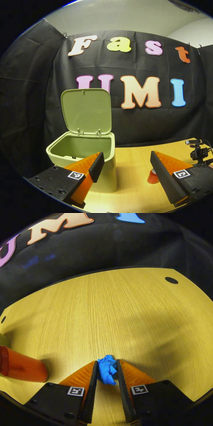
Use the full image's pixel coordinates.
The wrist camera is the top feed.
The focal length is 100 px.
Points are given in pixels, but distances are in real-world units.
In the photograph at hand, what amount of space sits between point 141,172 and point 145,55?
984 millimetres

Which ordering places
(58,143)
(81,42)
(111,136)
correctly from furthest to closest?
(81,42) → (111,136) → (58,143)

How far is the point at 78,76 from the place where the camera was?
72.1 centimetres

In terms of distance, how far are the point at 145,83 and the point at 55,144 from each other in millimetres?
725

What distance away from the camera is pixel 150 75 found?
2.198 feet

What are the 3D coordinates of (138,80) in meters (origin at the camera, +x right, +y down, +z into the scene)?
(0.241, -0.238, 0.682)

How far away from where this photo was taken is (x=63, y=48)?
2.339 ft

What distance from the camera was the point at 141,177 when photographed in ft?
1.011

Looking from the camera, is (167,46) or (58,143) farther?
(167,46)

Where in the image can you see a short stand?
(197, 152)

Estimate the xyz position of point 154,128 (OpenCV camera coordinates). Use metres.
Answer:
(0.392, 0.214, 0.693)

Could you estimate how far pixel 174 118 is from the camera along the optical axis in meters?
0.650

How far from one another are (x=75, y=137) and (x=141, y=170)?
1.289 ft

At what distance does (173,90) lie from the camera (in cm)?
63.9

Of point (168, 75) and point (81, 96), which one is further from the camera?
point (168, 75)

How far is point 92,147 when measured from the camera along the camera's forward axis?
356 millimetres

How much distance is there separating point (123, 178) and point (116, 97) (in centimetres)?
61.3

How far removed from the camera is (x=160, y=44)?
61.9 centimetres

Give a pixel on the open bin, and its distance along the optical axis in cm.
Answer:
(82, 148), 36.1 cm
